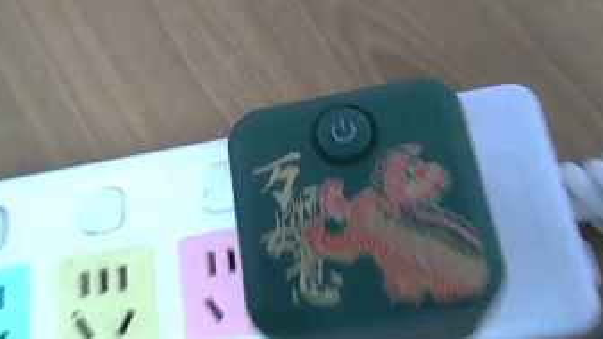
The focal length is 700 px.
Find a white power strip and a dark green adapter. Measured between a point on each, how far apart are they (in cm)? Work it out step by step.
White power strip: pixel (72, 288), depth ≈ 22.2 cm
Dark green adapter: pixel (366, 231), depth ≈ 15.2 cm
Difference in the image plane ≈ 8.9 cm
Depth difference = 22.2 − 15.2 = 7.0 cm
Distance = √(difference in the image plane² + depth difference²) = √(8.9² + 7.0²) = 11.3 cm
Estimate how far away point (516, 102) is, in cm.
22.1
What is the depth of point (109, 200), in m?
0.231
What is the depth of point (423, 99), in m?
0.163
